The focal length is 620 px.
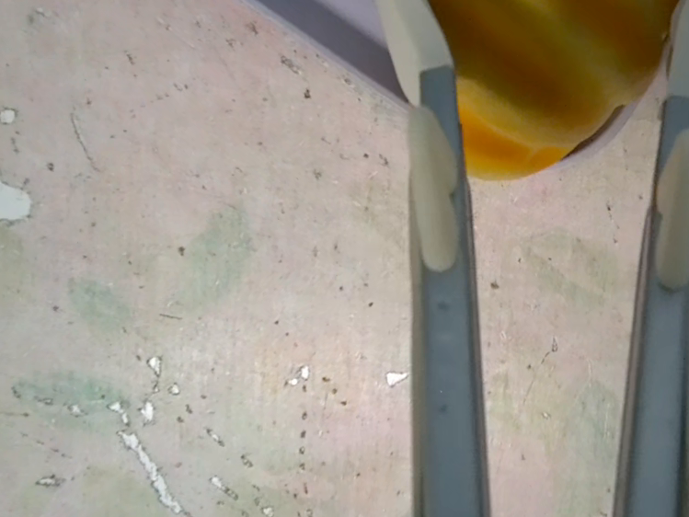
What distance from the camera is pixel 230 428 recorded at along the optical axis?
0.235m

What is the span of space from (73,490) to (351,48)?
17.0 cm

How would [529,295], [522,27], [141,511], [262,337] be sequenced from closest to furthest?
[522,27], [529,295], [262,337], [141,511]

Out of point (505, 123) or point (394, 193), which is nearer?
point (505, 123)

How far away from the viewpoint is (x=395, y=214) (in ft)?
0.663

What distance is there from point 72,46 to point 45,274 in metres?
0.067

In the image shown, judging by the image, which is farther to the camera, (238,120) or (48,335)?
(48,335)

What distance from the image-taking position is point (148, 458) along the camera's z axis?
24.4 cm

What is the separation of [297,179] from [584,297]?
9.8 cm

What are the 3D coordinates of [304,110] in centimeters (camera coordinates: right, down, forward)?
(-1.0, -4.2, 19.9)

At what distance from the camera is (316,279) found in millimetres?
214

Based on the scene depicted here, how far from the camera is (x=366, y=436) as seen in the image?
0.740 feet

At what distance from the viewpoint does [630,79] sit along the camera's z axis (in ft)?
0.430

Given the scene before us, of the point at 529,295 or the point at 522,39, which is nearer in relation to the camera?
the point at 522,39

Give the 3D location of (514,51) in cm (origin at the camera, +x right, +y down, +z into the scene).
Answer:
(3.7, -4.2, 13.0)

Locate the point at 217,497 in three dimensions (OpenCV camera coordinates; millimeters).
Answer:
(-38, 75, 244)

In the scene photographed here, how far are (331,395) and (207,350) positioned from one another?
0.137 ft

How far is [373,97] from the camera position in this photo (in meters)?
0.193

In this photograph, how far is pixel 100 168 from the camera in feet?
0.718

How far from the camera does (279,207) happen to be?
0.210 metres

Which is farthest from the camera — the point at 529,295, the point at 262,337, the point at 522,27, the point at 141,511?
the point at 141,511

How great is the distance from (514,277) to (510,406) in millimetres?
43

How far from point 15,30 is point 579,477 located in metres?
0.219
